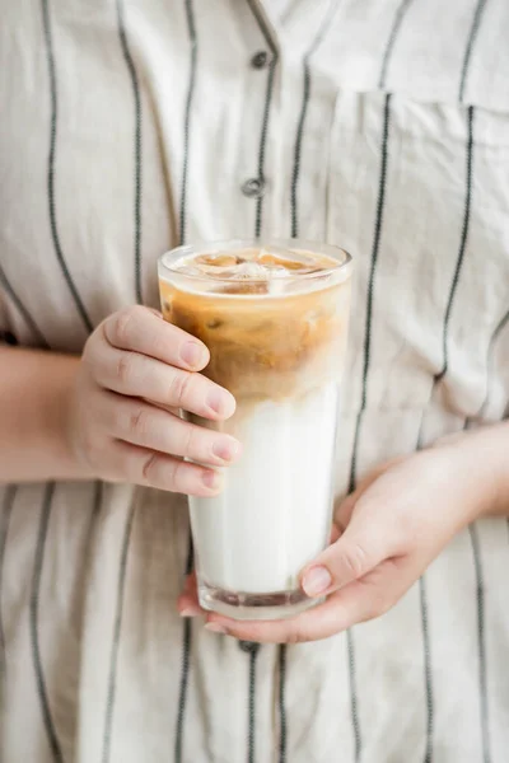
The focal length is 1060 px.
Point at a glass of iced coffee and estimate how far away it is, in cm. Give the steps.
Position in the image: (274, 412)
Opposite edges: (264, 242), (266, 618)
Span in pixels = √((266 - 264)² + (618 - 242)²) = 376 px
Physical span ≈ 15.5 cm
Depth = focal length × physical span / span in pixels = 1060 × 15.5 / 376 = 43.7 cm
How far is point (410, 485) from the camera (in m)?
0.471
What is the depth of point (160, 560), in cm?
51.3
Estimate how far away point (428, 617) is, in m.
0.509
